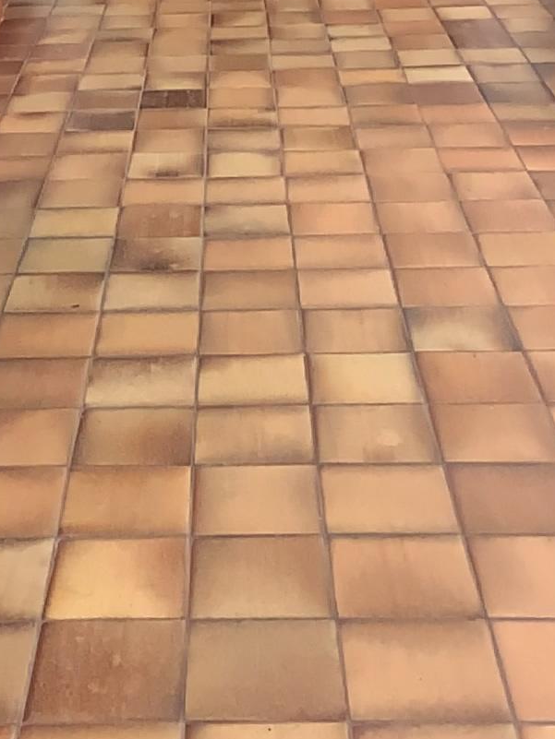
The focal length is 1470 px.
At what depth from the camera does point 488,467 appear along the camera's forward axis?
296cm

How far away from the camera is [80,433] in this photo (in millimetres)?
3078

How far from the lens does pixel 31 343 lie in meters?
3.47

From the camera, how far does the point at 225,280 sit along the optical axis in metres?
3.80

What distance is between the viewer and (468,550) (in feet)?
8.82

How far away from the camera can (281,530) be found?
9.03ft

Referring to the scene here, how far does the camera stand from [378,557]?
2670 mm

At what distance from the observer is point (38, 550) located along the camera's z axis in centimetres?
268

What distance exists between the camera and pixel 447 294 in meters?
3.71
